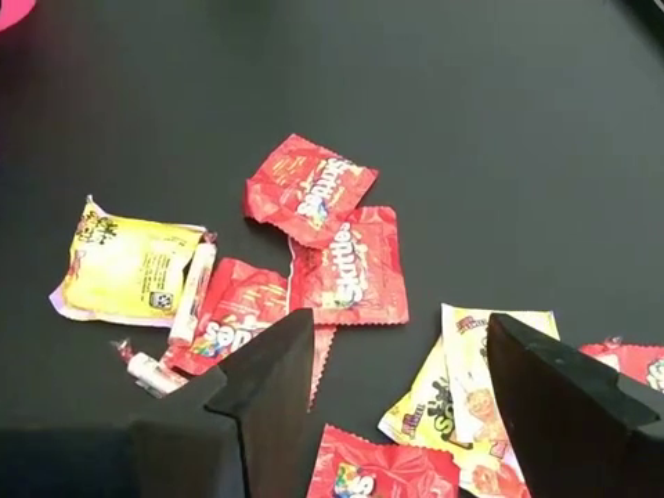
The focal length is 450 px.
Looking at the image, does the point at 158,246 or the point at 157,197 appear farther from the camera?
the point at 157,197

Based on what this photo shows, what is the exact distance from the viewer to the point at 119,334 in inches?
10.29

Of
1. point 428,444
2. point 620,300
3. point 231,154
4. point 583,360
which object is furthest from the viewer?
point 231,154

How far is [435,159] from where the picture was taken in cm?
32.7

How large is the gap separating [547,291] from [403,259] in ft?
0.313

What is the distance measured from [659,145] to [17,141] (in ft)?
1.576

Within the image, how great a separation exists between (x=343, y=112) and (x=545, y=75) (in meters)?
0.184

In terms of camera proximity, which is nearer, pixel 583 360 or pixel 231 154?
pixel 583 360

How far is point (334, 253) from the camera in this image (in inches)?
10.97

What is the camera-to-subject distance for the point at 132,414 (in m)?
0.242

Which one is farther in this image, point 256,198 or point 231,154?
point 231,154

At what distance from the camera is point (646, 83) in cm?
37.6

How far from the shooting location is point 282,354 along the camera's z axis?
0.264ft

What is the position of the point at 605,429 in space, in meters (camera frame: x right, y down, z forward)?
(0.038, 0.025, 0.059)

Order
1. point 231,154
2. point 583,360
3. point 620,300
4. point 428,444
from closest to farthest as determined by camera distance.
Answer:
point 583,360 < point 428,444 < point 620,300 < point 231,154

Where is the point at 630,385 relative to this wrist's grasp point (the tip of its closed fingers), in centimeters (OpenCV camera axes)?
(2.7, 0.2, -4.3)

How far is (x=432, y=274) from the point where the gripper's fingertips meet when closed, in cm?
18.2

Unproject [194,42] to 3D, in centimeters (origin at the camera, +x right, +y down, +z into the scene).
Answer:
(-11.2, -16.9, 37.6)

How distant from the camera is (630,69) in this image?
38.4 centimetres

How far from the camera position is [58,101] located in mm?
341

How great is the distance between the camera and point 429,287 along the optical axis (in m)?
0.280

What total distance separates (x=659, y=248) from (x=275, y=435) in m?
0.328

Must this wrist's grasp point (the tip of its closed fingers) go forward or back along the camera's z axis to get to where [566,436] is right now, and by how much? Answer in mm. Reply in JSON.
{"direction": "back", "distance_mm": 39}

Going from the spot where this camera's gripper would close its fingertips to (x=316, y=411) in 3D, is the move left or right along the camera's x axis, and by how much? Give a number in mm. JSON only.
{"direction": "left", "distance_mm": 27}

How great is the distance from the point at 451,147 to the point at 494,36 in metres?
0.143

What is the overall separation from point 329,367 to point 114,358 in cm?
11.8

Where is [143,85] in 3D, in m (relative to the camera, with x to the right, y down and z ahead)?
(-0.142, -0.125, 0.352)
